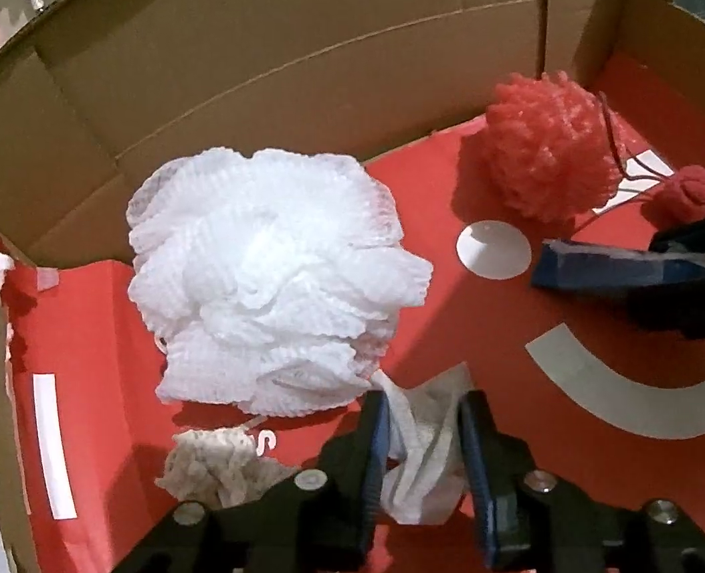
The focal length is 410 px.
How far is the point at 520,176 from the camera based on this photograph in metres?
0.14

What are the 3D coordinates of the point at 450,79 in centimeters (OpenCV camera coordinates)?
(4.4, -10.1, 17.8)

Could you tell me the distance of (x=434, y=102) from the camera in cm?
18.6

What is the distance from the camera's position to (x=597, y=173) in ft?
0.41

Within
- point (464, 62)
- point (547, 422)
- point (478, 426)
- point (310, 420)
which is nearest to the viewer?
point (478, 426)

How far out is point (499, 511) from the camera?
68mm

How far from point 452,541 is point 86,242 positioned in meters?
0.19

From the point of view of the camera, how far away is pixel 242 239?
0.11 m

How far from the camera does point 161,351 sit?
0.563 feet

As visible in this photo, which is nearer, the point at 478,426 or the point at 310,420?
the point at 478,426

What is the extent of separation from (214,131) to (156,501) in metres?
0.14

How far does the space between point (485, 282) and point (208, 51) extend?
140mm

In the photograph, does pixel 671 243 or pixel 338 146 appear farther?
pixel 338 146

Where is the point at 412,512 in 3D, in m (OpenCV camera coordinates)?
(0.015, 0.066, 0.106)

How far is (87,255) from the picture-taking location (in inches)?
6.63

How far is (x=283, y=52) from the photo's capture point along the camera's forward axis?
141 millimetres

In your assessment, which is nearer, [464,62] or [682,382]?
[682,382]

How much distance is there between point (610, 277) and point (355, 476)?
10.9 cm

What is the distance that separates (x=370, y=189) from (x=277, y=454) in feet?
0.32

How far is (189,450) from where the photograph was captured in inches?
4.36

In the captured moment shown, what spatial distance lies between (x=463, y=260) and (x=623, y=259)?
0.06m

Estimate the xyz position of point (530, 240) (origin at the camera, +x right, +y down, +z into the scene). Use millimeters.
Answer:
(75, -20, 162)

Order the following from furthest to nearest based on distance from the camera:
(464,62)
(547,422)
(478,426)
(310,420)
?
(464,62)
(310,420)
(547,422)
(478,426)
